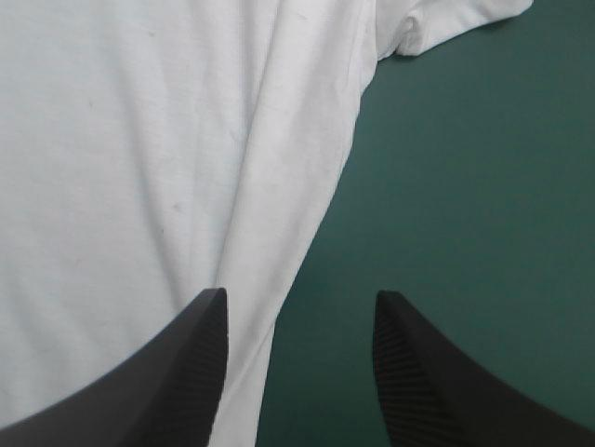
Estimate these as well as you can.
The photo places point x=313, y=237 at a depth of 26.0 centimeters.
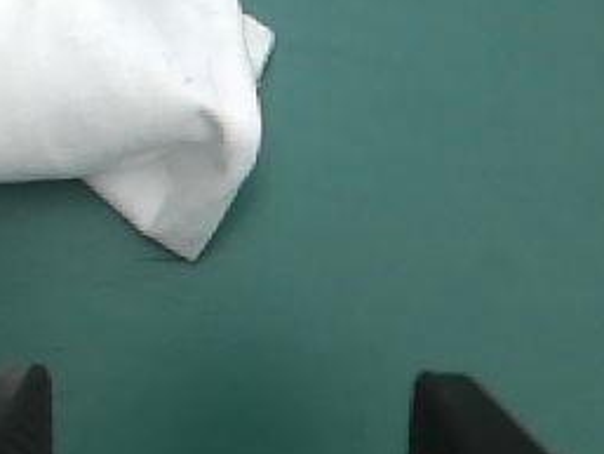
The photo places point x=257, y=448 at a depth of 32.5 centimeters.
